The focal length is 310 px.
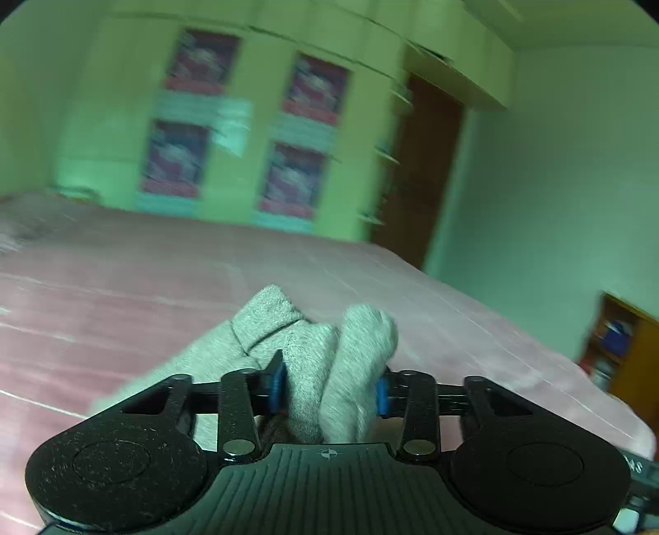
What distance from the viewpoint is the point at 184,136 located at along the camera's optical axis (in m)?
1.502

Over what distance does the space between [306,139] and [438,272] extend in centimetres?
198.4

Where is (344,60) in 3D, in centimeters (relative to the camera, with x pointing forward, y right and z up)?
(166.3, 9.7, 150.7)

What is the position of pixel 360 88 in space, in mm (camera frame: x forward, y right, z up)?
(1786, 207, 1348)

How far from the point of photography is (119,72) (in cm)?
115.3

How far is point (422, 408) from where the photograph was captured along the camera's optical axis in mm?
80

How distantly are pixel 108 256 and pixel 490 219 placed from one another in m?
2.880

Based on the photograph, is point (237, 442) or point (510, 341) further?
point (510, 341)

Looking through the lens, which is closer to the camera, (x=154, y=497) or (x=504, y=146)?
(x=154, y=497)

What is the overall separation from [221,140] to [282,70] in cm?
58.6

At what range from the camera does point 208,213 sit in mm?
1746

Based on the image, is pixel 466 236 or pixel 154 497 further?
pixel 466 236

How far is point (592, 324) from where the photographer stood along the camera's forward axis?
1.645 meters

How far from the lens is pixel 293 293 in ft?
2.252

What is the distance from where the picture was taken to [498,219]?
249.0 cm

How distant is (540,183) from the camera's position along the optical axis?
2.105m

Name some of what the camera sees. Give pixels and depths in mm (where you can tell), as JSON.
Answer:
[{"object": "wooden shelf", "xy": [626, 350]}, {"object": "pink bed", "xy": [144, 288], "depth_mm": 513}, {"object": "grey knit pants", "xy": [313, 350]}, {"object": "brown door", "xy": [420, 173], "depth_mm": 2712}]

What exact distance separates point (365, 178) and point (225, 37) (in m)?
1.357
